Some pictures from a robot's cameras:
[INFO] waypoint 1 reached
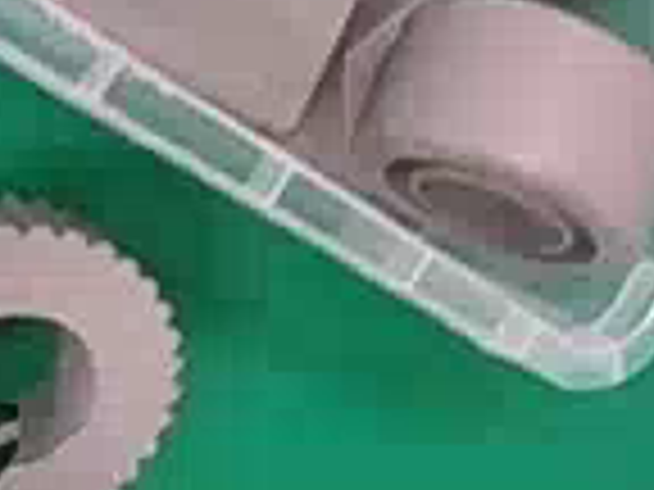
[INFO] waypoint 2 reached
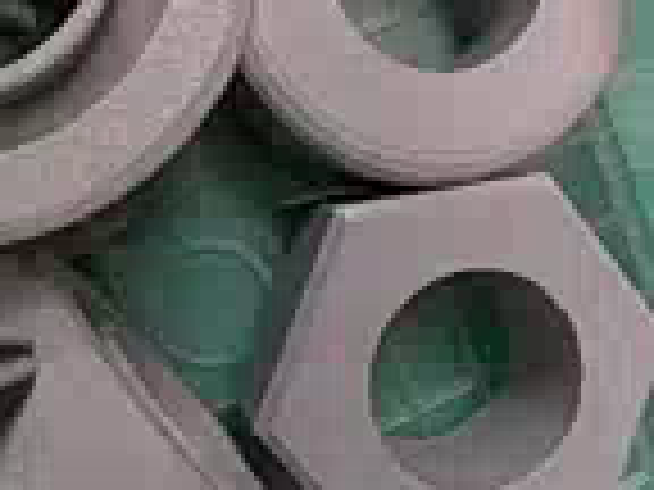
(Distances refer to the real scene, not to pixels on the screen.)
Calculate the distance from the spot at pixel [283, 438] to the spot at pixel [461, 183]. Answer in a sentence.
Between the spot at pixel [283, 438] and the spot at pixel [461, 183], the distance is 7 cm.
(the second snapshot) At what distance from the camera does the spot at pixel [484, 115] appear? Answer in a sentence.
The distance between the lens and the spot at pixel [484, 115] is 22 cm.
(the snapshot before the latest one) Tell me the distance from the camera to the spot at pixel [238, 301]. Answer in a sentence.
Along the camera's viewing axis, the spot at pixel [238, 301] is 40 cm out.
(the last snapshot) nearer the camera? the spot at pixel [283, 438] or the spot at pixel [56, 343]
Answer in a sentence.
Of the spot at pixel [283, 438] and the spot at pixel [56, 343], the one in front from the camera's view is the spot at pixel [56, 343].
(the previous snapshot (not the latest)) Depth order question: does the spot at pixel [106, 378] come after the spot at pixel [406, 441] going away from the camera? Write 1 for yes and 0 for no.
0
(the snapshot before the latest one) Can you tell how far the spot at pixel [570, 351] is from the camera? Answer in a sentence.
The distance from the camera to the spot at pixel [570, 351] comes out to 30 cm.
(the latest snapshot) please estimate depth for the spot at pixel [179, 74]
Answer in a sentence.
The spot at pixel [179, 74] sits 15 cm from the camera.
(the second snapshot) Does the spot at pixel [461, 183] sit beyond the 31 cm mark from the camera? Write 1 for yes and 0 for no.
0
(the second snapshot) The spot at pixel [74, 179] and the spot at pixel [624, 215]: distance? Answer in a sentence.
The vector from the spot at pixel [74, 179] to the spot at pixel [624, 215] has a length of 18 cm.
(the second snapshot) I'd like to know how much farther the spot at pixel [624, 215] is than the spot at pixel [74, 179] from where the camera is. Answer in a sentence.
The front-to-back separation from the spot at pixel [74, 179] back to the spot at pixel [624, 215] is 13 cm.
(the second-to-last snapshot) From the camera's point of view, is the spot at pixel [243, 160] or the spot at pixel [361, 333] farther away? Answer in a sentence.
From the camera's viewpoint, the farther of the spot at pixel [361, 333] and the spot at pixel [243, 160] is the spot at pixel [361, 333].
